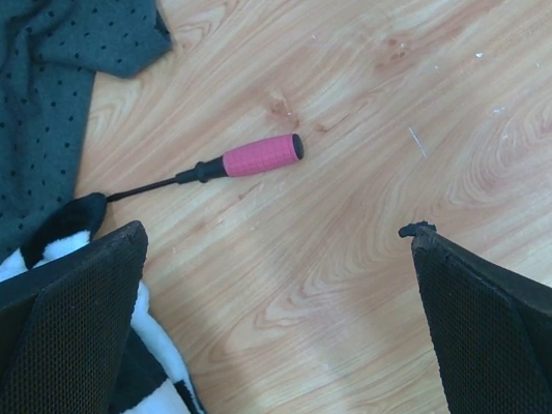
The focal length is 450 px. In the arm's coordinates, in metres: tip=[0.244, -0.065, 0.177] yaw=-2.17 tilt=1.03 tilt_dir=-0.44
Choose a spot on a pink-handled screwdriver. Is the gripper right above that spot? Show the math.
Pink-handled screwdriver: pixel (268, 154)
Going straight down, the gripper lands at: (339, 236)
Offset right in the image ≈ -0.045 m
Offset up in the image ≈ 0.054 m
Image right, in the arm's axes = (cos(yaw), sin(yaw)) = (cos(-2.17), sin(-2.17)) = (-0.564, -0.826)
Image up, in the arm's axes = (-sin(yaw), cos(yaw)) = (0.826, -0.564)
Move = offset right × image right + offset up × image up = -0.045 × (-0.564, -0.826) + 0.054 × (0.826, -0.564) = (0.070, 0.007) m
Target = tip + move = (0.244, -0.065) + (0.070, 0.007) = (0.314, -0.058) m
Distance to move = √(0.070² + 0.007²) = 0.070 m
Lined up (within 0.02 m)? 0.070 ≥ 0.02, so no
